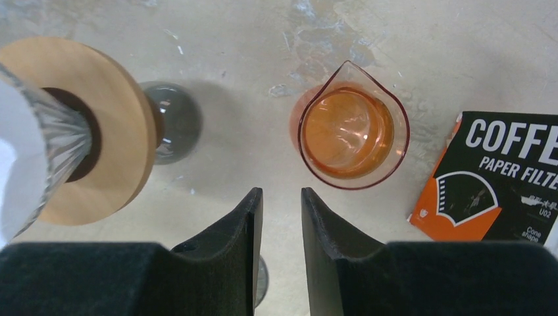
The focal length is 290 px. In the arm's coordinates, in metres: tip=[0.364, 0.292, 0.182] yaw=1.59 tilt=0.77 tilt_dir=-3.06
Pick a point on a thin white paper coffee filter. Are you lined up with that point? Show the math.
Thin white paper coffee filter: at (24, 164)
Going straight down, the gripper lands at: (292, 156)
Gap right in the image ≈ -0.093 m
Gap up in the image ≈ 0.020 m (as if seen from straight overhead; perspective puts the point's pixel below the landing spot)
Image right, in the arm's axes = (cos(yaw), sin(yaw)) = (cos(1.59), sin(1.59)) = (-0.019, 1.000)
Image up, in the arm's axes = (-sin(yaw), cos(yaw)) = (-1.000, -0.019)
Move = gap right * image right + gap up * image up = -0.093 * (-0.019, 1.000) + 0.020 * (-1.000, -0.019) = (-0.018, -0.093) m
Target = tip + move = (0.364, 0.292) + (-0.018, -0.093) = (0.346, 0.199) m
Distance to move = sqrt((-0.018)^2 + (-0.093)^2) = 0.095 m
Lined up (within 0.02 m)? 0.095 >= 0.02, so no
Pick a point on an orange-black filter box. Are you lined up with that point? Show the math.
Orange-black filter box: at (489, 199)
Going straight down, the gripper lands at: (292, 156)
Gap right in the image ≈ 0.166 m
Gap up in the image ≈ -0.026 m
Image right, in the arm's axes = (cos(yaw), sin(yaw)) = (cos(1.59), sin(1.59)) = (-0.019, 1.000)
Image up, in the arm's axes = (-sin(yaw), cos(yaw)) = (-1.000, -0.019)
Move = gap right * image right + gap up * image up = 0.166 * (-0.019, 1.000) + (-0.026) * (-1.000, -0.019) = (0.023, 0.166) m
Target = tip + move = (0.364, 0.292) + (0.023, 0.166) = (0.387, 0.458) m
Distance to move = sqrt(0.023^2 + 0.166^2) = 0.168 m
Lined up (within 0.02 m)? 0.168 >= 0.02, so no
